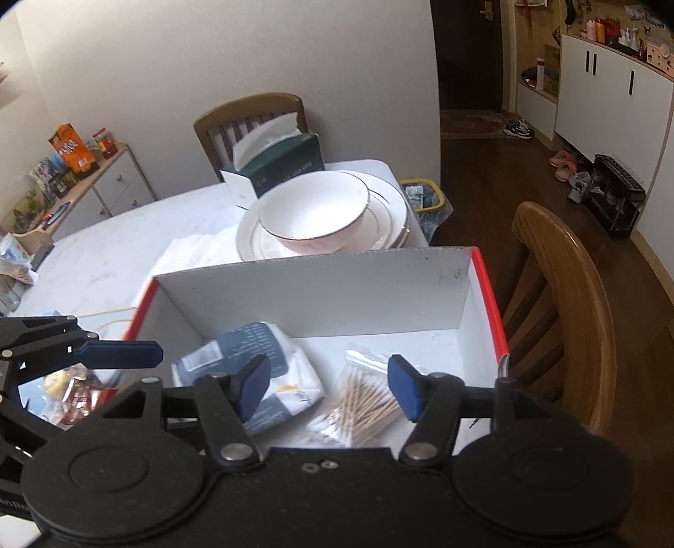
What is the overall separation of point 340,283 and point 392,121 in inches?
41.67

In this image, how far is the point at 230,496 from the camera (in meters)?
0.04

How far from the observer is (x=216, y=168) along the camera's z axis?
116.2 cm

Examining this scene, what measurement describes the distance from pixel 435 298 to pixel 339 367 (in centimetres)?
10.8

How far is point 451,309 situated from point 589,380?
157 millimetres

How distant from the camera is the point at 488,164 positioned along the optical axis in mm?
1779

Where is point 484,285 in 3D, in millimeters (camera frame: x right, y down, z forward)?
(101, -2, 188)

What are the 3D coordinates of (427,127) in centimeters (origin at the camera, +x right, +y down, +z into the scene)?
(38.2, -62.8, 107.6)

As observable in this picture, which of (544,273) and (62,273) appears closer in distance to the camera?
(544,273)

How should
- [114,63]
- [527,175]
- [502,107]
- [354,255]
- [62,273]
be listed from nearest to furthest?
[354,255]
[62,273]
[114,63]
[527,175]
[502,107]

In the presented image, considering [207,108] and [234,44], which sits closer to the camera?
[234,44]

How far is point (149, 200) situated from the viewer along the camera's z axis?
48.39 inches

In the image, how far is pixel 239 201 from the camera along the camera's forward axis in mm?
491

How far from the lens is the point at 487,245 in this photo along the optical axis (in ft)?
4.36

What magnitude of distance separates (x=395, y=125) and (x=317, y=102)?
0.31 m

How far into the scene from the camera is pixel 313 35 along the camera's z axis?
807 mm

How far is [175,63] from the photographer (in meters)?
0.83
